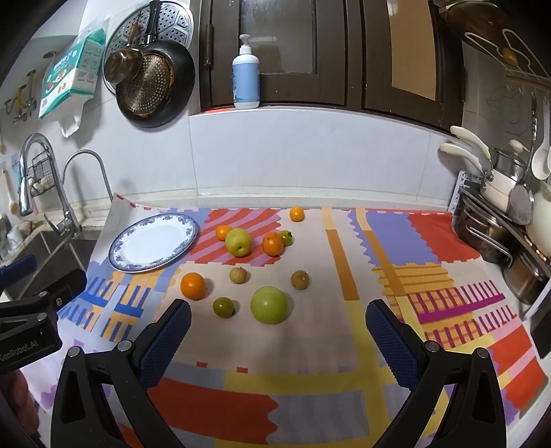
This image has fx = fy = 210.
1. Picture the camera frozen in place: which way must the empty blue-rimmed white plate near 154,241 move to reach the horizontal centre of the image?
Right
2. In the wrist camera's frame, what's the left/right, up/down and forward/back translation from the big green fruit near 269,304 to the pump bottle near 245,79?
Left: 58 millimeters, up: 418 millimeters, forward: 106 millimeters
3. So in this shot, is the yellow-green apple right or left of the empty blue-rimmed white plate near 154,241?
Right
